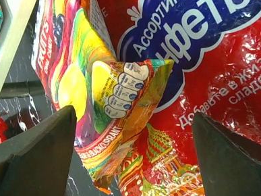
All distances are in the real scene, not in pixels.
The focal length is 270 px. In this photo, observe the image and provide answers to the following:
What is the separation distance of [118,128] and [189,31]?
67 millimetres

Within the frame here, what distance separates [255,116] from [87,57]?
9.0 cm

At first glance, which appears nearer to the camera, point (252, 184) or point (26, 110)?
point (252, 184)

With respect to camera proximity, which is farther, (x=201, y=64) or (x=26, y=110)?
(x=26, y=110)

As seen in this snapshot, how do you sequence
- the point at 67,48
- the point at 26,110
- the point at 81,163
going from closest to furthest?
1. the point at 67,48
2. the point at 81,163
3. the point at 26,110

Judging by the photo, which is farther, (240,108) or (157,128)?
(157,128)

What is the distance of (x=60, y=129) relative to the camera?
4.84 inches

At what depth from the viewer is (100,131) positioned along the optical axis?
0.514 feet

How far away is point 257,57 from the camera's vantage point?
12.4 cm

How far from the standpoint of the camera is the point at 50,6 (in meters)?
0.16

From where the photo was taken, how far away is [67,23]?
146 mm

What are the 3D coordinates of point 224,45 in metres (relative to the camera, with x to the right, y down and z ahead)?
(0.048, -0.027, 0.133)

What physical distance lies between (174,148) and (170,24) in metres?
0.08

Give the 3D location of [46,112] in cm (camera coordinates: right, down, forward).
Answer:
(-12.1, 2.0, 38.2)

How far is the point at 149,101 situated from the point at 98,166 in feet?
0.24

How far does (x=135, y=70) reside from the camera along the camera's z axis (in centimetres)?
11.8

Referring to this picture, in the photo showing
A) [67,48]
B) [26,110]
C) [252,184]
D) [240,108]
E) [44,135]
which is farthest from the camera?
[26,110]

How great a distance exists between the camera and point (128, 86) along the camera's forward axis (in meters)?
0.12

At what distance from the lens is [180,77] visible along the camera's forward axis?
160 millimetres

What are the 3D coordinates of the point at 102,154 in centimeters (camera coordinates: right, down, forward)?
(-1.8, 3.6, 17.2)

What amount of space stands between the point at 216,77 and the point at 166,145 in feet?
0.18

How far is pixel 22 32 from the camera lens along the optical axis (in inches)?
11.42

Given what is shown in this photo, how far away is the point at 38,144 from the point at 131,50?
0.10 m
